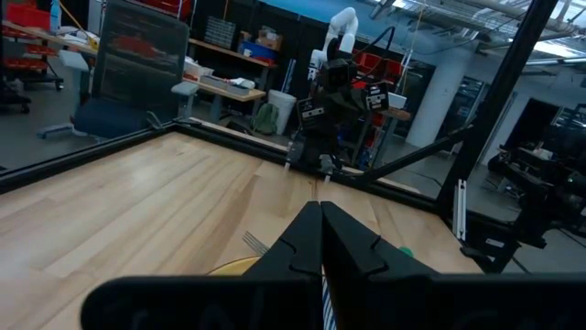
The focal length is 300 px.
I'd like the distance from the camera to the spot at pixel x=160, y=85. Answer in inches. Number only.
69.4

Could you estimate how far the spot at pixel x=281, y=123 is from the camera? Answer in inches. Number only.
142.3

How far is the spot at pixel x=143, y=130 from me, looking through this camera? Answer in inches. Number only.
26.4

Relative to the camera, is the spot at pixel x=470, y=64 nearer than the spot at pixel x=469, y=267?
nope

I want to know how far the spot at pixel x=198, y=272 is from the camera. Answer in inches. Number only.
13.2

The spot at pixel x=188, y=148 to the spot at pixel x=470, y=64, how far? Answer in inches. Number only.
209.9

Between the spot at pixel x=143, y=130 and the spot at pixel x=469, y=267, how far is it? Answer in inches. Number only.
29.0

